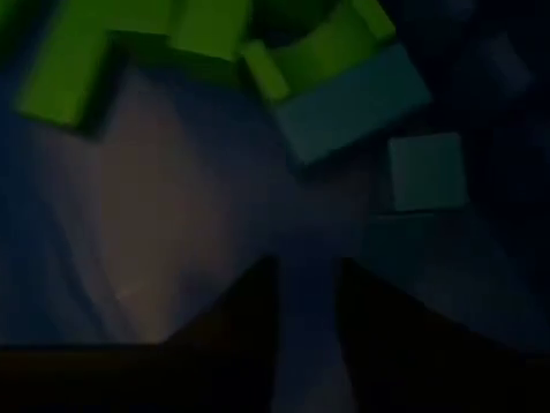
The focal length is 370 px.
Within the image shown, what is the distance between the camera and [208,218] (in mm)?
167

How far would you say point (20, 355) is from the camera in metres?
0.035

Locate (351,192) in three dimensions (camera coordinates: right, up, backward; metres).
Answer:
(0.034, 0.006, -0.166)

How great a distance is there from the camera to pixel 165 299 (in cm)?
16.0

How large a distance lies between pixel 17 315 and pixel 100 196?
0.062 meters

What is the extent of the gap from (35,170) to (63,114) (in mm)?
33

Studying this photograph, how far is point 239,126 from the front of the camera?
17.3cm

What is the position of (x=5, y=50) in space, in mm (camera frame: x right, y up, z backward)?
(-129, 75, -176)

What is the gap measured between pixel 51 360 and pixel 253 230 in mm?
131

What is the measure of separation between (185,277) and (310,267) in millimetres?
55

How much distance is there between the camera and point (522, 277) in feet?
0.512

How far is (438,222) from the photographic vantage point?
0.161 meters

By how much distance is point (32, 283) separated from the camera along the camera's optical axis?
0.162 m

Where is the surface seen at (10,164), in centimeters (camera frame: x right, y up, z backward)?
(-12.3, 2.0, -17.1)

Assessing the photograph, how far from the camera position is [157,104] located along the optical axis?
0.176 meters

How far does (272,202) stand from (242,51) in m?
0.064

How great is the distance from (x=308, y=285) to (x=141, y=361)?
0.129 metres

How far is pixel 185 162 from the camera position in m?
0.171
